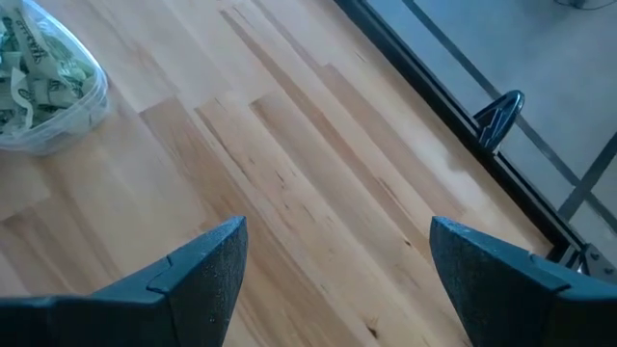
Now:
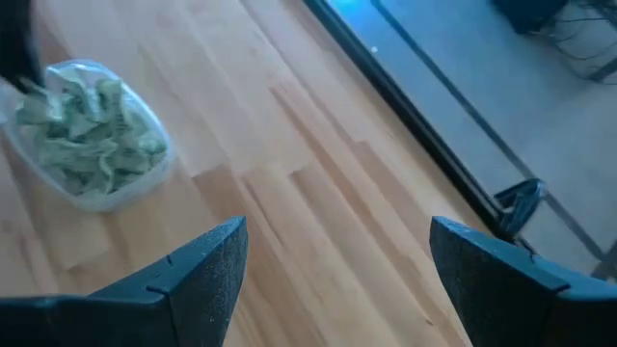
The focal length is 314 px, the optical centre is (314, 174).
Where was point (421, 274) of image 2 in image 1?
[398, 196]
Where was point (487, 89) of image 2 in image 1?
[467, 22]
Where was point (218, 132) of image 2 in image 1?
[163, 62]
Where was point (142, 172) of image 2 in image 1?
[70, 105]
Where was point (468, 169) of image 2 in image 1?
[443, 85]
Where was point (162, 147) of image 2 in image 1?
[88, 74]
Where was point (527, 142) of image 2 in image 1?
[509, 75]
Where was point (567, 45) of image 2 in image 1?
out of view
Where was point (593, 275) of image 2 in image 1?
[569, 200]
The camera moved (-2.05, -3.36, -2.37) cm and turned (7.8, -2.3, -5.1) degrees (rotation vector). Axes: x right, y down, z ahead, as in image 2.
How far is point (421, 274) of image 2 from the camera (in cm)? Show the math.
Match in image 1: (398, 196)
Lens distortion: small
Without the rotation = (398, 196) rotated by (-7.8, 2.3, 5.1) degrees = (409, 248)
Shift in y = 248 − 274 = -26 px
Pixels from centre = 248 − 174 = 74 px
Depth = (focal length × move down − pixels from centre × move ahead) / shift = (314 × (-3.36) − 74 × (-2.37)) / (-26) = (-1055.04 − (-175.38)) / (-26) = -879.66 / (-26) = 33.8 cm
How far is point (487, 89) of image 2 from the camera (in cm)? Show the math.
Match in image 1: (467, 22)
Lens distortion: small
Without the rotation = (467, 22) rotated by (-7.8, 2.3, 5.1) degrees = (485, 83)
Shift in y = 83 − 89 = -6 px, too small to triangulate
Depth ≈ 193.3 cm
